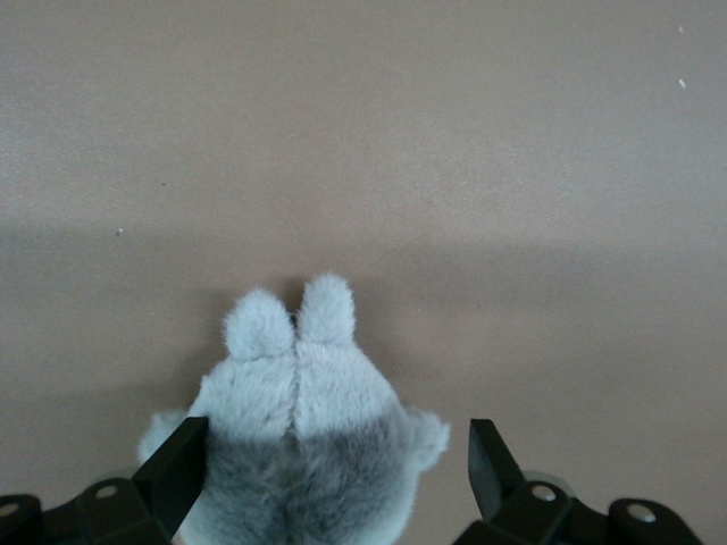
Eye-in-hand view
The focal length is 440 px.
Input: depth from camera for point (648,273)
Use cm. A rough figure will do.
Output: about 22 cm
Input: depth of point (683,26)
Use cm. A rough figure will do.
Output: about 21 cm
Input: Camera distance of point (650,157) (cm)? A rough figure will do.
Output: about 21 cm
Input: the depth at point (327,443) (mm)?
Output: about 139 mm
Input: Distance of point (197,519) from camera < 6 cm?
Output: no
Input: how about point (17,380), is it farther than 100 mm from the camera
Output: yes
